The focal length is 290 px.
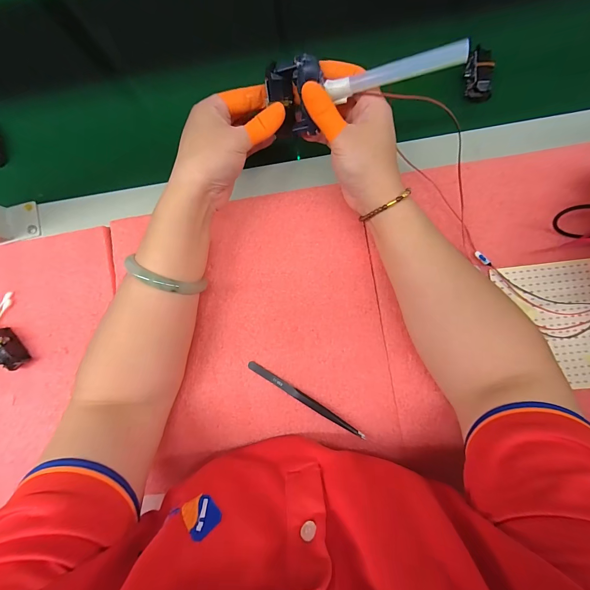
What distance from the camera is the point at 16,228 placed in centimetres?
32.1

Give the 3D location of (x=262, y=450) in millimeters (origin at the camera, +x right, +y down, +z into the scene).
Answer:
(-31, 146, 276)

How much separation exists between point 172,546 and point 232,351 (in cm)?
15.8

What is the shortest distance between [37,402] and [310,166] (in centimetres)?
37.9

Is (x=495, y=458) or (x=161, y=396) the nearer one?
(x=495, y=458)

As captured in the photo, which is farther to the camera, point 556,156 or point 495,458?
point 556,156

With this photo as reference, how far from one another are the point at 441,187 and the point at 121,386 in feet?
1.146

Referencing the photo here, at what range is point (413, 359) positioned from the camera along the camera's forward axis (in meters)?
0.297

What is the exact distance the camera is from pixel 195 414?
11.84 inches

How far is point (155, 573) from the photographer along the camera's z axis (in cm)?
16.4

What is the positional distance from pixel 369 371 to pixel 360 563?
15.5 cm

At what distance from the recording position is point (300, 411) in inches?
11.75

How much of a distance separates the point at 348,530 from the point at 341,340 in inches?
6.07

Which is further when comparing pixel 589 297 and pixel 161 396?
pixel 589 297

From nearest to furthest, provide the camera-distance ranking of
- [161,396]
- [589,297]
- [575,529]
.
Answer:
[575,529] < [161,396] < [589,297]

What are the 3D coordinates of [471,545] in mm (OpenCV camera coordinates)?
(98, 138, 162)

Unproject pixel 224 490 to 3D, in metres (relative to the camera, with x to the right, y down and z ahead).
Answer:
(-0.054, 0.150, 0.226)

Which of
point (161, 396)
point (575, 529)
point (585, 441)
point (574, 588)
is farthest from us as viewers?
point (161, 396)

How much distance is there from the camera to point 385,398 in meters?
0.296

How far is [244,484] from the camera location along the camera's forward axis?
234 mm

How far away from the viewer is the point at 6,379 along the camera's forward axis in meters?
0.304

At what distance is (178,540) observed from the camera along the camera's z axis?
0.183m

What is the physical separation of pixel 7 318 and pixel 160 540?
29.2cm
